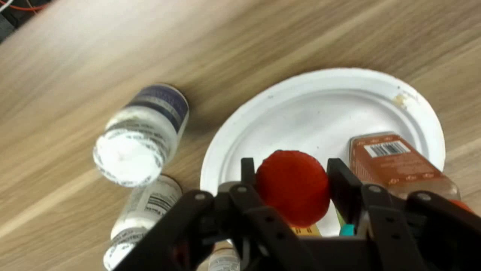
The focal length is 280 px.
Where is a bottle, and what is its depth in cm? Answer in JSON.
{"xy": [137, 143], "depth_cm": 15.4}
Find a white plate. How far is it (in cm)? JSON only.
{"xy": [331, 104], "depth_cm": 23.1}
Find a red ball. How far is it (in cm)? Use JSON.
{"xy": [293, 181], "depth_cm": 14.4}
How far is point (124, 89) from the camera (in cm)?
22.5
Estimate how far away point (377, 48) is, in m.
0.214
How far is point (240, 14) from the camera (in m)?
0.201
